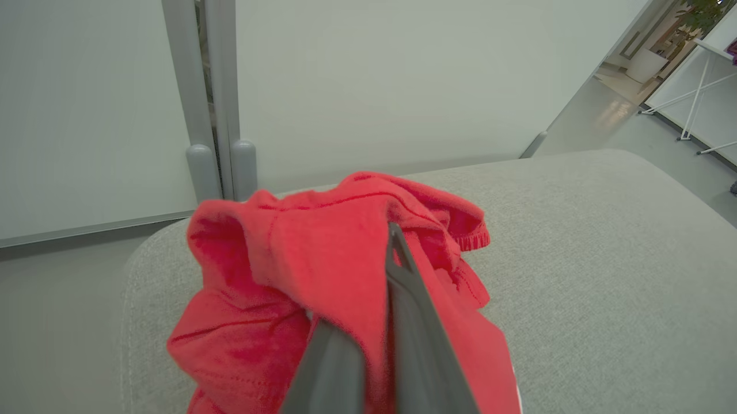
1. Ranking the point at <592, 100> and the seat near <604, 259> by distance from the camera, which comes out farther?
the point at <592, 100>
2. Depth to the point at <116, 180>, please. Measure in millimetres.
454 millimetres
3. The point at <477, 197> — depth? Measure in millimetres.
375 millimetres
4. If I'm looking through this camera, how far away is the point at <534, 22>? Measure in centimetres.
58.3 centimetres
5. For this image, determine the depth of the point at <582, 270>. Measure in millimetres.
319 millimetres
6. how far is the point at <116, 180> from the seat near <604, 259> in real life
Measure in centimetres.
72.5 centimetres
